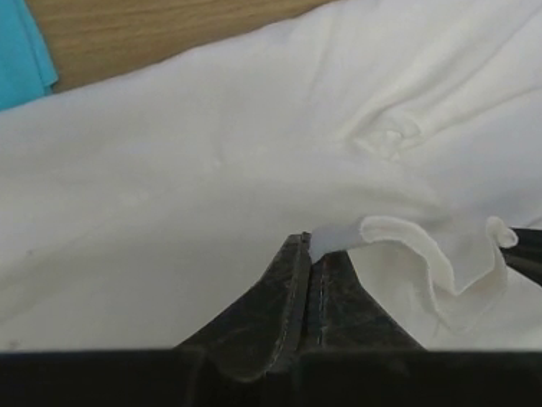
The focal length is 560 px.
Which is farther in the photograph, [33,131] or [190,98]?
[190,98]

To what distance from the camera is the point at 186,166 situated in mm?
258

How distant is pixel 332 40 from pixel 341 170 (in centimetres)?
6.6

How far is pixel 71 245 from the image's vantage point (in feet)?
0.80

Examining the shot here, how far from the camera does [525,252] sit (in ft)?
0.79

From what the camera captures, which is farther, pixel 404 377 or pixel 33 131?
pixel 33 131

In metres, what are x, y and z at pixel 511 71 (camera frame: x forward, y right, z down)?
(0.327, 0.147, -0.081)

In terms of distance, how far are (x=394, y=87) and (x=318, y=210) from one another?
7.9 cm

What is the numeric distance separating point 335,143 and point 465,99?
9.0 cm

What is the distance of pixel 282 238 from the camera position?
275mm

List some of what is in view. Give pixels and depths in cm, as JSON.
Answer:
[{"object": "cream t-shirt", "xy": [306, 120], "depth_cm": 27.8}]

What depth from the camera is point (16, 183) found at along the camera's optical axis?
8.96 inches

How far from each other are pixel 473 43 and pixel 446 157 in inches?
2.69

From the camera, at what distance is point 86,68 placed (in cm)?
24.9

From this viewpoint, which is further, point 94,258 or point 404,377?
point 94,258

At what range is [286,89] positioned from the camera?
0.27 meters

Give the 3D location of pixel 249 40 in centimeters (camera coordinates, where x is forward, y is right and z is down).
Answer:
(26.5, -1.0, -7.6)

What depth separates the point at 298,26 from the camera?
274mm
